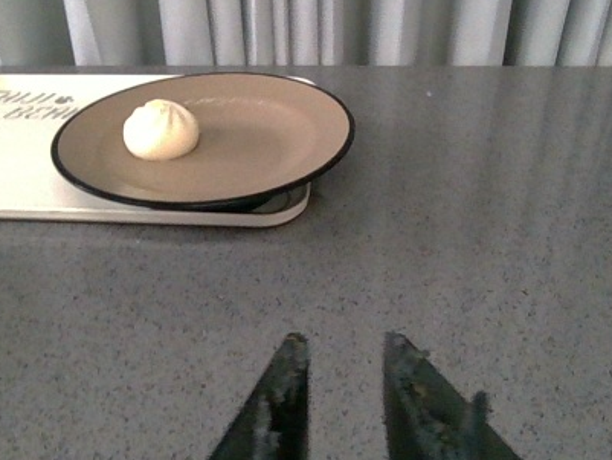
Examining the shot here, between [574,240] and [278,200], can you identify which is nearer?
[574,240]

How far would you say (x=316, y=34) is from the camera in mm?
677

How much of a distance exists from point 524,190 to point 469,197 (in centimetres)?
4.5

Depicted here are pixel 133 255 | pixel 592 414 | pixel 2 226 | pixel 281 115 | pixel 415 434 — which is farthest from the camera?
pixel 281 115

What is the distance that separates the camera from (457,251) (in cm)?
40.7

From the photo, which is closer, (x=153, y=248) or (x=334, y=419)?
(x=334, y=419)

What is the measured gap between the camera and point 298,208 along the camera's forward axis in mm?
434

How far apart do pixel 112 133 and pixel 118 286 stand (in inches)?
5.95

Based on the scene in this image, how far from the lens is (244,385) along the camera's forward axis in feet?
1.023

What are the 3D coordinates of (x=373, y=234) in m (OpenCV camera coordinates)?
(0.046, 0.003, 0.425)

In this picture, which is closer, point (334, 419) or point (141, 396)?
point (334, 419)

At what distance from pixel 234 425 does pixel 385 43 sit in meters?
0.669

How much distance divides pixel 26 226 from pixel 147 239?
0.308ft

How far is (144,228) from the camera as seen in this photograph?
0.432 meters

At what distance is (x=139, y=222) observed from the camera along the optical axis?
1.409 feet

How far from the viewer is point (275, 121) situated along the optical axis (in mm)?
509

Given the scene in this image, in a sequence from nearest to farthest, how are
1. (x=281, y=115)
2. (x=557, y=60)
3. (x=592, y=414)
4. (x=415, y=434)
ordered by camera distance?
1. (x=415, y=434)
2. (x=592, y=414)
3. (x=281, y=115)
4. (x=557, y=60)

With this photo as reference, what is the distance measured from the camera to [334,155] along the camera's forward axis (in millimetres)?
418

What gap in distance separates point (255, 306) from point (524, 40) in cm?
51.8

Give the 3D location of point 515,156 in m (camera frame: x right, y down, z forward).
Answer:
(0.176, -0.062, 0.518)

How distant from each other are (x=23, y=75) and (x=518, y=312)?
1.884 feet

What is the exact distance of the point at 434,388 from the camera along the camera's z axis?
81mm

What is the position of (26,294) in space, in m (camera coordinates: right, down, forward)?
(-0.174, 0.040, 0.373)
